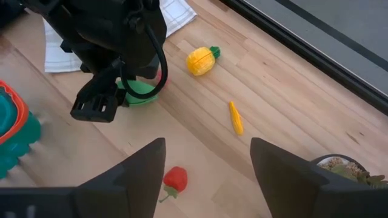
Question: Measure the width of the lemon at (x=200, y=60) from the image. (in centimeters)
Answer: Looks like 4.7 cm.

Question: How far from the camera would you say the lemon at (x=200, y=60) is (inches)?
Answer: Around 14.4 in.

